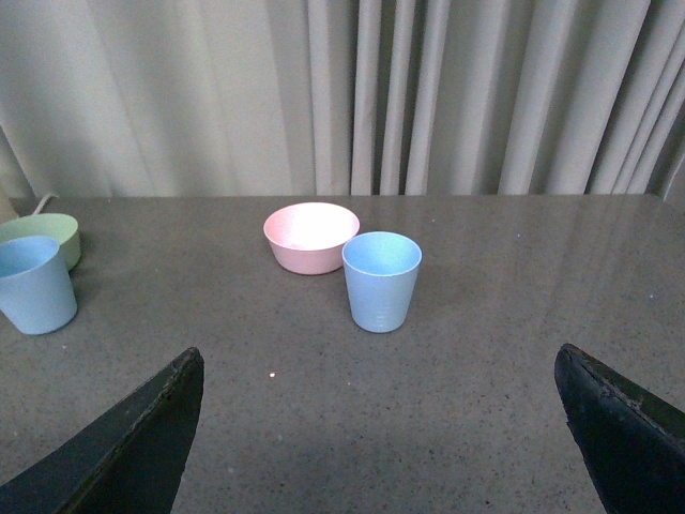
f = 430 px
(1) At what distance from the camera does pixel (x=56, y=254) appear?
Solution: 16.5in
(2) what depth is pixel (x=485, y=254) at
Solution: 21.8in
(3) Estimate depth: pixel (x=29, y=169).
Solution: 27.5in
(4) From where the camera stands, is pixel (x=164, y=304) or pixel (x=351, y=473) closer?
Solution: pixel (x=351, y=473)
